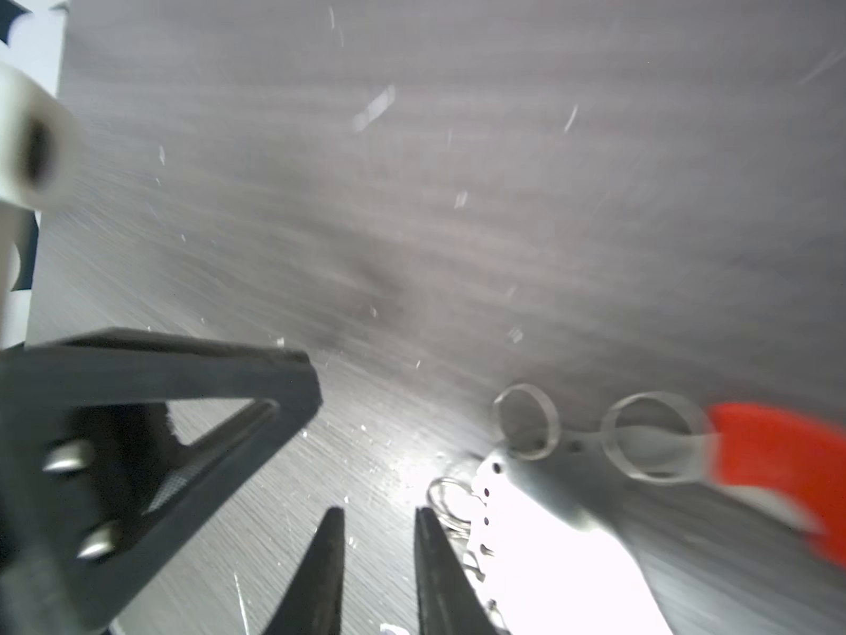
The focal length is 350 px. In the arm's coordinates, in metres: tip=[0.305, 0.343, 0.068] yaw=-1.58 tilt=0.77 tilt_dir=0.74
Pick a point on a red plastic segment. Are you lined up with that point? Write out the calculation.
Red plastic segment: at (785, 453)
Spot straight below the gripper: (457, 471)
Error right in the image ≈ 0.088 m
Error up in the image ≈ 0.020 m
Image right, in the arm's axes = (cos(yaw), sin(yaw)) = (cos(-1.58), sin(-1.58)) = (-0.009, -1.000)
Image up, in the arm's axes = (-sin(yaw), cos(yaw)) = (1.000, -0.009)
Move = error right * image right + error up * image up = 0.088 * (-0.009, -1.000) + 0.020 * (1.000, -0.009) = (0.019, -0.088) m
New position = tip + move = (0.305, 0.343) + (0.019, -0.088) = (0.324, 0.255) m
Length of the move = sqrt(0.019^2 + (-0.088)^2) = 0.090 m
Lined up (within 0.02 m)? 0.090 >= 0.02, so no
